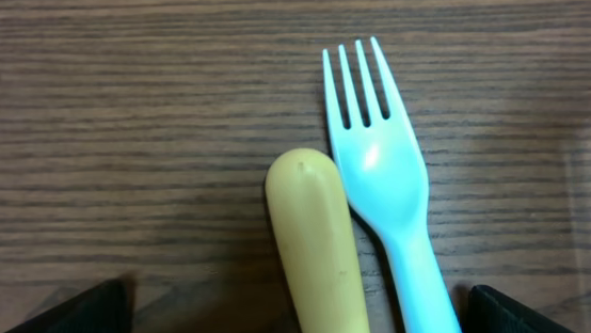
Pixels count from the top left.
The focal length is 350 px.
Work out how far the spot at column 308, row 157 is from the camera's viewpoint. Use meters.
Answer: Around 0.102 m.
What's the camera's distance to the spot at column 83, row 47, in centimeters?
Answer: Around 12.2 cm.
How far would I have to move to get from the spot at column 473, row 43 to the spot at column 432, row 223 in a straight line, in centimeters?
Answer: Around 6.4 cm.
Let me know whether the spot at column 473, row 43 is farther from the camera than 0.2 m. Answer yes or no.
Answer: No.
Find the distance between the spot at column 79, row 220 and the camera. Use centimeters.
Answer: Around 10.7 cm.
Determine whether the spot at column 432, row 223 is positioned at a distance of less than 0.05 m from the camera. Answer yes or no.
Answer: No.
